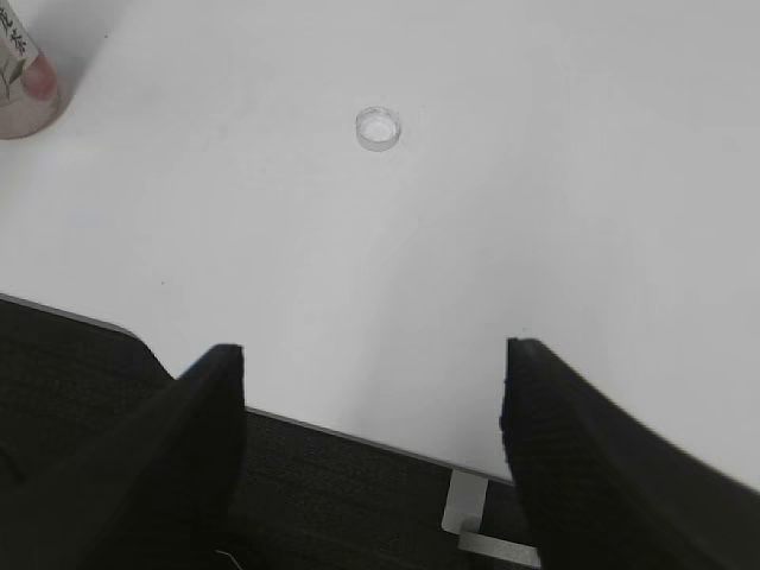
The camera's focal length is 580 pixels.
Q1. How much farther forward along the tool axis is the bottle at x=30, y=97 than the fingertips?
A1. About 29.6 centimetres

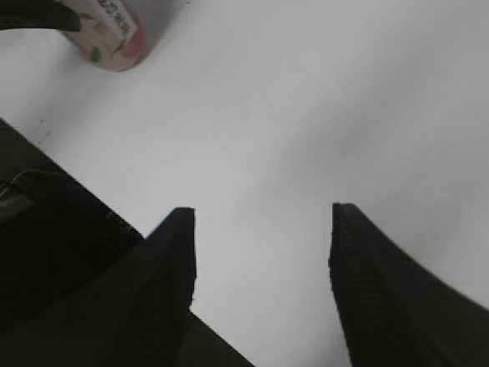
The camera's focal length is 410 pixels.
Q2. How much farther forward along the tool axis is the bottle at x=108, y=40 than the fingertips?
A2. About 25.9 centimetres

